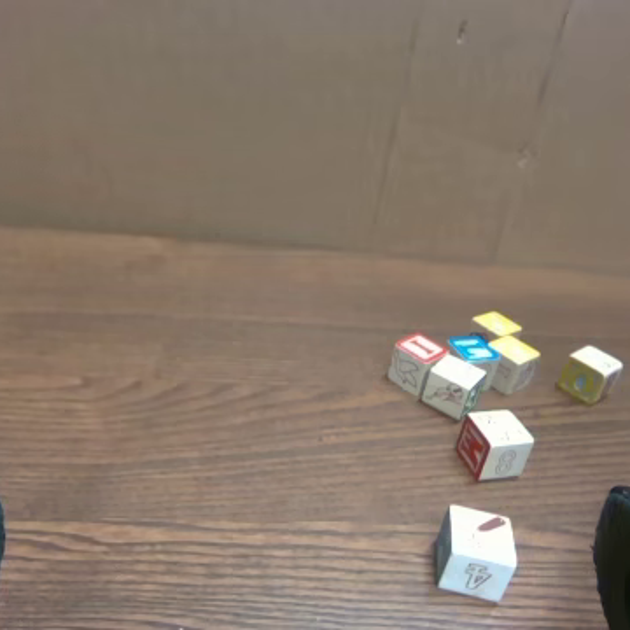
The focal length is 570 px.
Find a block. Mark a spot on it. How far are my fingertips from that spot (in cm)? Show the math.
Where the fingertips would meet: at (286, 517), depth ~ 9.5 cm
Block: at (473, 550), depth ~ 26.5 cm
Ahead = object depth - fingertip depth = 26.5 - 9.5 = 17.0 cm
Right of the fingertips ~ 8.6 cm
Down from the fingertips ~ 7.6 cm
Distance = sqrt(ahead**2 + right**2 + down**2) = sqrt(17.0**2 + 8.6**2 + 7.6**2) = 20.5 cm
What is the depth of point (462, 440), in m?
0.358
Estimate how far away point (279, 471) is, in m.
0.333
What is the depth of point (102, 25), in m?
0.511
